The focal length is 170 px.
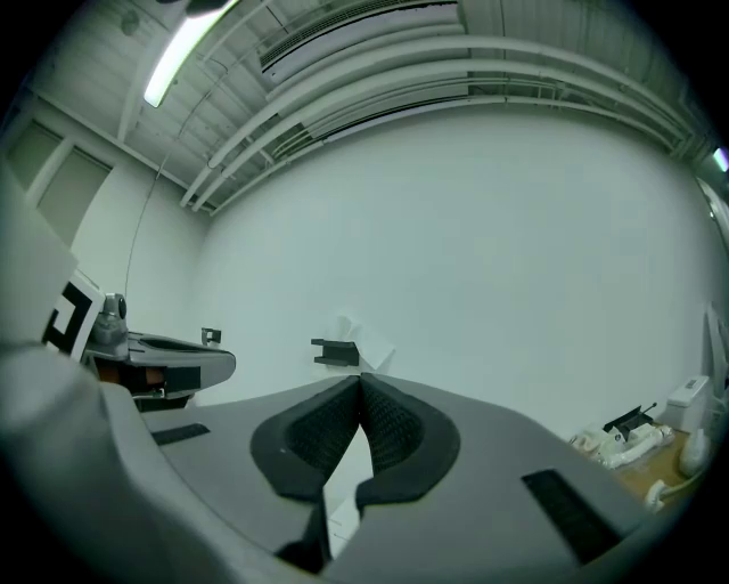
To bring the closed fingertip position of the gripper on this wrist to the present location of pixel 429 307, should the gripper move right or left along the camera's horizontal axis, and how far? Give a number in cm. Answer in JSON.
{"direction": "right", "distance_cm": 24.7}

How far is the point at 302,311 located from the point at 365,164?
0.928 metres

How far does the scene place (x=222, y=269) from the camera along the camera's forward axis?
1.274 meters

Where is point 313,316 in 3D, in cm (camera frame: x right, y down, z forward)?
(-22.1, 12.6, 76.8)

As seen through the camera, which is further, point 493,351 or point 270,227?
point 270,227

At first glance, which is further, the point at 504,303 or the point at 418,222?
the point at 418,222

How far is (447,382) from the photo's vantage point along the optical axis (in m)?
0.497

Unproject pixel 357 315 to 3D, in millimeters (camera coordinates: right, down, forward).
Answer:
(-20, 106, 686)

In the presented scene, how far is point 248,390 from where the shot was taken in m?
0.816

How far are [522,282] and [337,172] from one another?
45.23 inches

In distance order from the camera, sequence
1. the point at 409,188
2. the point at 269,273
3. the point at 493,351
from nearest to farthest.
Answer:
the point at 493,351 < the point at 409,188 < the point at 269,273

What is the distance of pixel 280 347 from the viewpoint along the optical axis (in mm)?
800

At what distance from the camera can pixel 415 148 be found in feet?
2.685

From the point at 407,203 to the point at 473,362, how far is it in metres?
0.699

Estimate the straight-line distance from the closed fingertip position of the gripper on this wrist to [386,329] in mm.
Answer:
537

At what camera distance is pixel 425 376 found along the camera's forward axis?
1.733 ft

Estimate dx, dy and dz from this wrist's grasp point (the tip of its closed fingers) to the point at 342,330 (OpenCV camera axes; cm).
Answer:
(-7.2, 11.1, 56.7)

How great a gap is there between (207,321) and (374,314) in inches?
59.21

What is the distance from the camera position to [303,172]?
116.4cm

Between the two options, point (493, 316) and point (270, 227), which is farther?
point (270, 227)

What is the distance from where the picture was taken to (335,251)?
32.21 inches

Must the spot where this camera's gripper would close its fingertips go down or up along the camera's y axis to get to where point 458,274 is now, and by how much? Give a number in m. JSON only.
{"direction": "up", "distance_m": 0.106}

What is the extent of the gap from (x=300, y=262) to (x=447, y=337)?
2.539ft

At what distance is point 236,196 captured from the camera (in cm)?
155.1

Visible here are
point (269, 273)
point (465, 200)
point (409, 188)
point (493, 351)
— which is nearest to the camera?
point (493, 351)

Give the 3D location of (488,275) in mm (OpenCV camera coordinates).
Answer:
(446, -48, 533)

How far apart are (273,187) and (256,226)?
40.6 cm
